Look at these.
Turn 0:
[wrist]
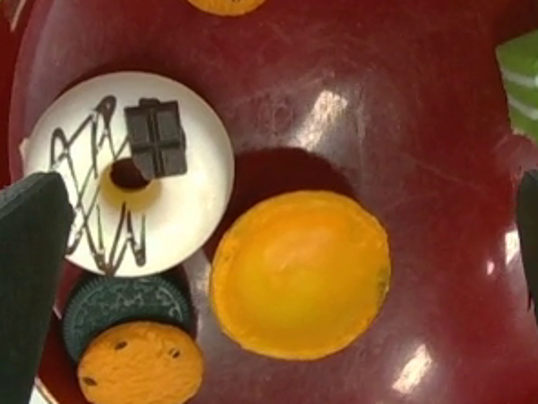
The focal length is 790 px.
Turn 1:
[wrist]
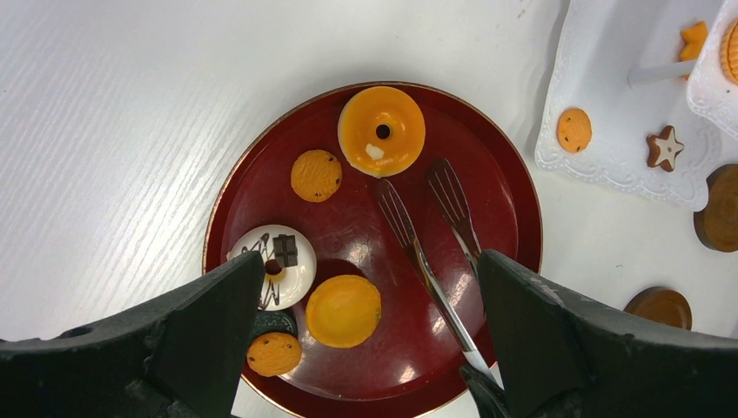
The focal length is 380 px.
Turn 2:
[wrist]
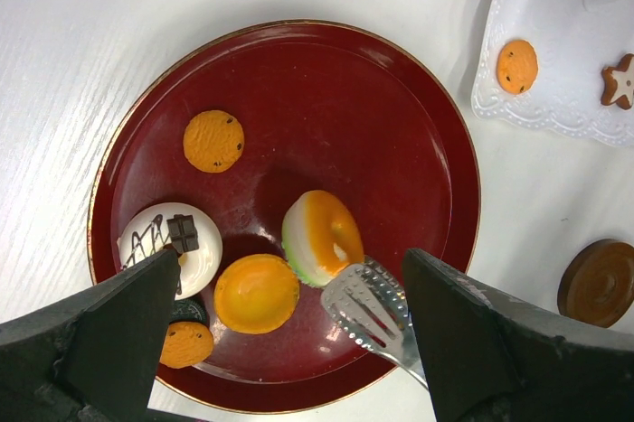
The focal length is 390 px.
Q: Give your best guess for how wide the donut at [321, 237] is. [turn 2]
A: That'd be about 5.5 cm.
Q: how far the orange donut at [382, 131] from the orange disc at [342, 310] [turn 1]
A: Roughly 14.7 cm.
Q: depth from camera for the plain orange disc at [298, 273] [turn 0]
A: Approximately 26.6 cm.
